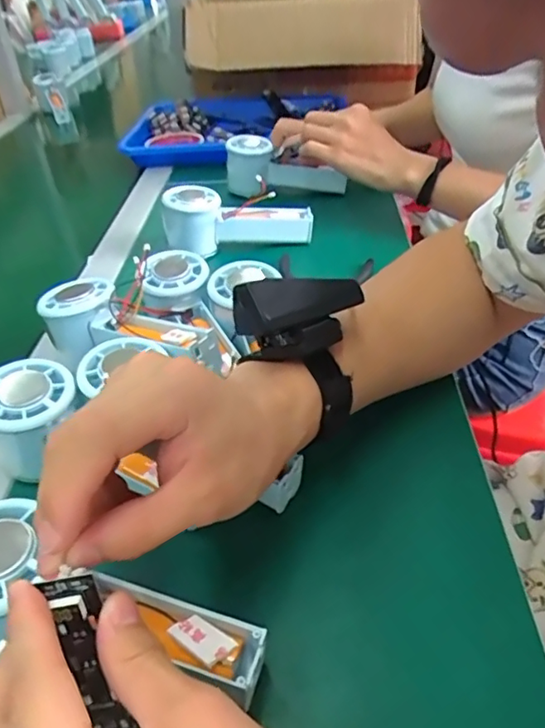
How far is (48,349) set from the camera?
465mm

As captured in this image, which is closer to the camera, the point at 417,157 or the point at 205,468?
the point at 205,468

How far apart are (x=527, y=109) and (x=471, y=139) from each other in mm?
58

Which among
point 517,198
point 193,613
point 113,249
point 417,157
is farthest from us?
point 113,249

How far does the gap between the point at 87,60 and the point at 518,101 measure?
1439 millimetres

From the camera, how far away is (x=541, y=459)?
1.718 feet

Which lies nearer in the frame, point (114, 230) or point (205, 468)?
point (205, 468)

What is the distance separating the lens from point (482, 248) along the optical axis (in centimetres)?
37.3

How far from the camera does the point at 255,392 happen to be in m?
0.277

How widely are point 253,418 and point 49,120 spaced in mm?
1051

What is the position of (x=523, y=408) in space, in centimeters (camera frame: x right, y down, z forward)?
(35.5, 6.3, 78.7)

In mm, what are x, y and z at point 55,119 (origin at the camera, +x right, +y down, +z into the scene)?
(-413, -466, 1062)

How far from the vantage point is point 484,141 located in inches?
23.34

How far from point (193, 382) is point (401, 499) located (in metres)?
0.175

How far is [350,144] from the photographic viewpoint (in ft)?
1.874

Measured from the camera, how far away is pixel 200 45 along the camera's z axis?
0.885 metres

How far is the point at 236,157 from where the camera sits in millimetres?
691

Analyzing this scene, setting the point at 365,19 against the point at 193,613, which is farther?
the point at 365,19

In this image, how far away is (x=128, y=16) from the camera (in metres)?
2.171

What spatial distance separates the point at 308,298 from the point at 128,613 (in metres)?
0.171

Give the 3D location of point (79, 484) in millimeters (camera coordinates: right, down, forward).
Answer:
(-68, 42, 195)

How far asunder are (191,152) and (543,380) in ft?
1.926

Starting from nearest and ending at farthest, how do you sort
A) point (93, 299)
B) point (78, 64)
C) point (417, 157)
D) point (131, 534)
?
point (131, 534)
point (93, 299)
point (417, 157)
point (78, 64)
